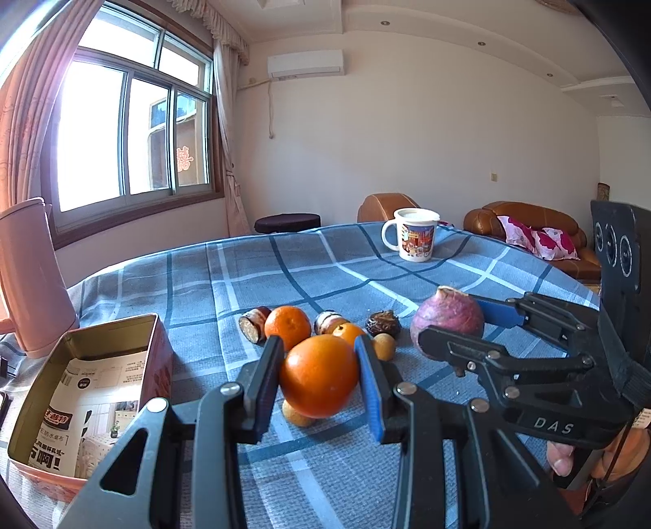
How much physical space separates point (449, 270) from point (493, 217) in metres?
2.25

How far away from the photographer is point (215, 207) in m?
2.13

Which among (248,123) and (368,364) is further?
(248,123)

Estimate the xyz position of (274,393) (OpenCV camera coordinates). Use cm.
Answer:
(-1.7, 4.5, 8.8)

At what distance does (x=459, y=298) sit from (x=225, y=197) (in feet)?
8.22

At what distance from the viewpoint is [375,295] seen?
356 millimetres

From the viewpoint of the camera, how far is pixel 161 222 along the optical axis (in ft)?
4.61

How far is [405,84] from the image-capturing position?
1926 millimetres

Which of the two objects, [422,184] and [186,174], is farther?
[422,184]

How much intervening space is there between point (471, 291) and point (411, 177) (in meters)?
2.37

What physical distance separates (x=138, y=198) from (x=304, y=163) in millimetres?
1688

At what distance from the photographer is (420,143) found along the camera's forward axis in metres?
2.17

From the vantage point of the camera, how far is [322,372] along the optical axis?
92mm

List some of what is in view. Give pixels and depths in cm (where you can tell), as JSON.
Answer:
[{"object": "smaller orange fruit", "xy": [350, 333]}, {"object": "open metal tin", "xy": [88, 390]}, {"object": "tangerine", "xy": [287, 325], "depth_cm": 23.6}, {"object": "white picture mug", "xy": [414, 237], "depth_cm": 47.2}, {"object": "dark wrinkled fruit", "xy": [382, 321], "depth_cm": 25.7}]

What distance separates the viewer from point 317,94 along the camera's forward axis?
2.07m

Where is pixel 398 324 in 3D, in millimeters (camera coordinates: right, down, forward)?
(88, 50, 259)

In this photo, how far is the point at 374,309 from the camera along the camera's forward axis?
325 millimetres

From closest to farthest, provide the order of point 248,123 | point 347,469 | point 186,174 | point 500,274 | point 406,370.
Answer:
point 347,469 < point 406,370 < point 500,274 < point 186,174 < point 248,123
